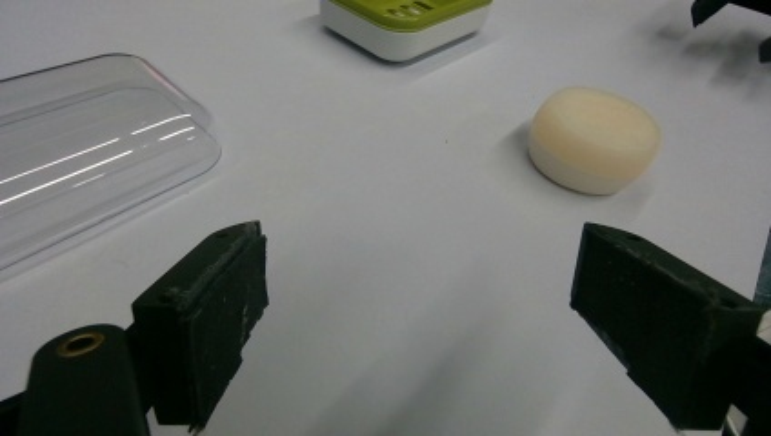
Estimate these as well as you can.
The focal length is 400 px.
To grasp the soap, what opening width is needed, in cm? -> Around 6.5 centimeters
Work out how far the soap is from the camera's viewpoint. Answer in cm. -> Around 20.8 centimeters
